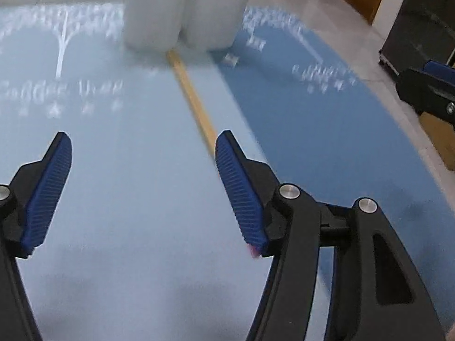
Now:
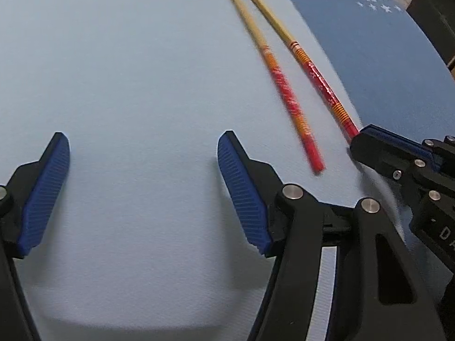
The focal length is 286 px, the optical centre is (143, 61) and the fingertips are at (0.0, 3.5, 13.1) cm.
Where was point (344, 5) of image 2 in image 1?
[293, 94]
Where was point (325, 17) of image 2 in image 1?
[269, 115]
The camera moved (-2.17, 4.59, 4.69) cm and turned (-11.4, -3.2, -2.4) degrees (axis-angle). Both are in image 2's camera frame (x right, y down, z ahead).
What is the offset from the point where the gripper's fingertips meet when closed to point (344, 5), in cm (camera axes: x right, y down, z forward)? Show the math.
Same point in image 1: (293, 94)
Lens distortion: too large to triangulate
Depth by eye ≈ 23.4 cm
Right of the camera ≈ 20.5 cm
Down from the camera ≈ -5.7 cm
Offset = (right, down, depth) - fingertips = (20.5, -5.7, 23.4) - (0.0, 3.5, 13.1) = (20.5, -9.2, 10.3) cm
Between the fingers? no
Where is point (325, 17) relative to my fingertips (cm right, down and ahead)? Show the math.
Same point in image 1: (269, 115)
Lens distortion: too large to triangulate
Depth by eye ≈ 21.3 cm
Right of the camera ≈ 16.1 cm
Down from the camera ≈ -3.9 cm
Offset = (right, down, depth) - fingertips = (16.1, -3.9, 21.3) - (0.0, 3.5, 13.1) = (16.1, -7.4, 8.2) cm
Between the fingers? no
